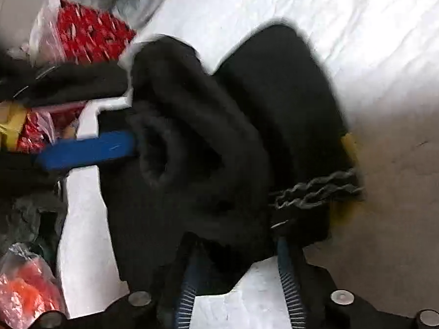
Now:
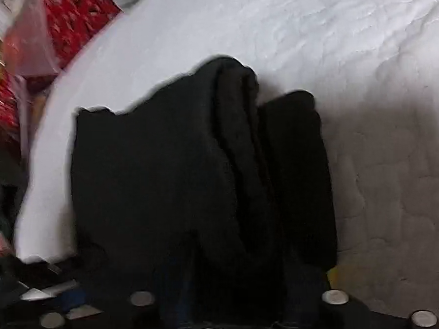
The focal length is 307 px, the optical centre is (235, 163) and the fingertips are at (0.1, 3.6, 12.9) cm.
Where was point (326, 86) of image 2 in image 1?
[318, 20]
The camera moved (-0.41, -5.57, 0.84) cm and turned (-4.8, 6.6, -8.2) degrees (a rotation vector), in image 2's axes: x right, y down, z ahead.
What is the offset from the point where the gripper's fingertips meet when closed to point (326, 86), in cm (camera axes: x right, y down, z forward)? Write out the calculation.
Match in image 1: (318, 20)
Lens distortion: too large to triangulate
Depth ≈ 16.3 cm
Right of the camera ≈ 5.1 cm
Down from the camera ≈ -4.3 cm
From the fingertips = (right, down, depth) - fingertips = (5.1, -4.3, 16.3) - (0.1, 3.6, 12.9) = (5.0, -7.9, 3.4) cm
Between the fingers? no
